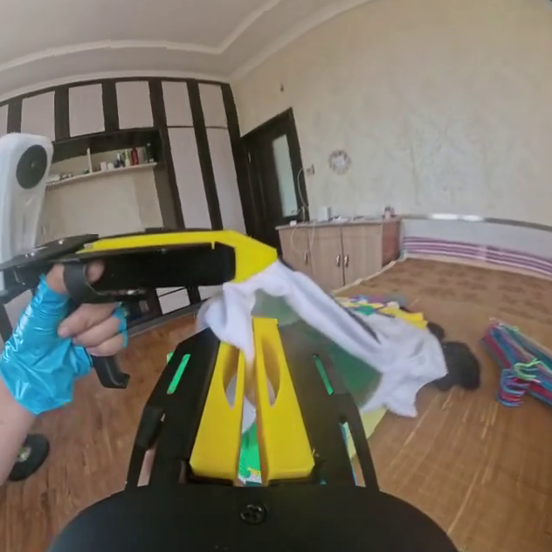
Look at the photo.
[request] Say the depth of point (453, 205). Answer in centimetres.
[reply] I'd say 197.2 cm.
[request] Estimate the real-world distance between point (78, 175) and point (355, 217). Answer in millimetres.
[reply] Estimated: 3681 mm.
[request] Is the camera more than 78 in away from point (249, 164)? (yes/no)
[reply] yes
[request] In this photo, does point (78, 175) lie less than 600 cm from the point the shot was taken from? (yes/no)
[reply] yes
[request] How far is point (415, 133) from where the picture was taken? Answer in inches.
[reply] I'd estimate 80.8 in.
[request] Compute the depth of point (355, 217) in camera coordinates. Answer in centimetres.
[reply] It's roughly 266.2 cm from the lens.
